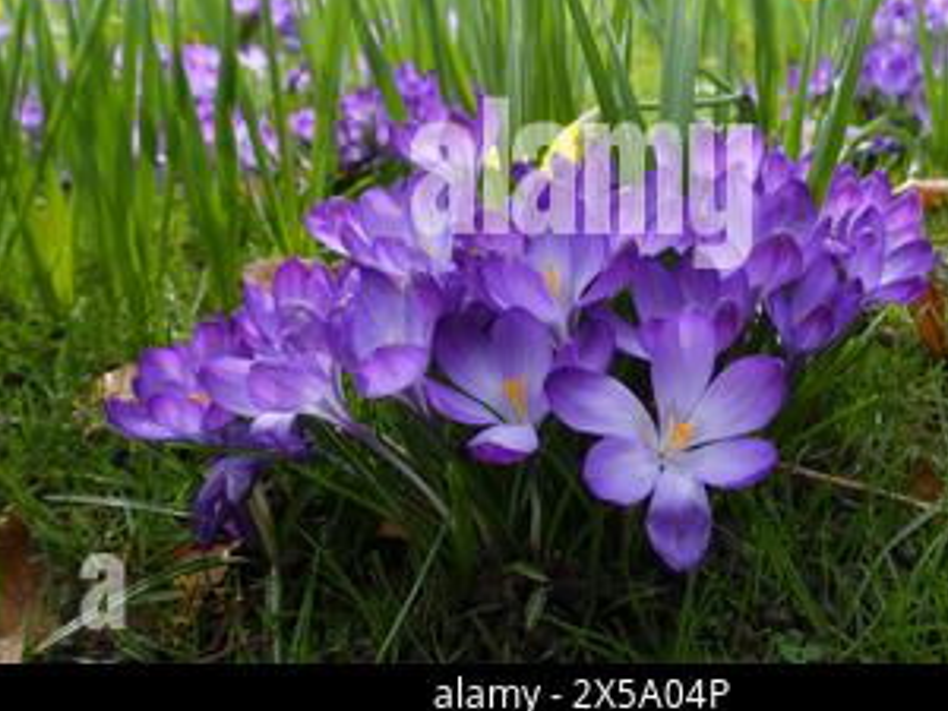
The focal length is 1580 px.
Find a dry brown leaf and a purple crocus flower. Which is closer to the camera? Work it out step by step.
Dry brown leaf: pixel (11, 592), depth ~ 53.1 cm
Purple crocus flower: pixel (674, 434), depth ~ 45.8 cm
Depths: 45.8 < 53.1
Answer: purple crocus flower
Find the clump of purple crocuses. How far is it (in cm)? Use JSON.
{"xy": [538, 342], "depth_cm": 46.1}
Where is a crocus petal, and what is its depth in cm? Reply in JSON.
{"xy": [598, 406], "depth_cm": 44.7}
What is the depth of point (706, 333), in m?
0.458
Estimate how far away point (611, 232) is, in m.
0.491
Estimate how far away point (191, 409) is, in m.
0.486
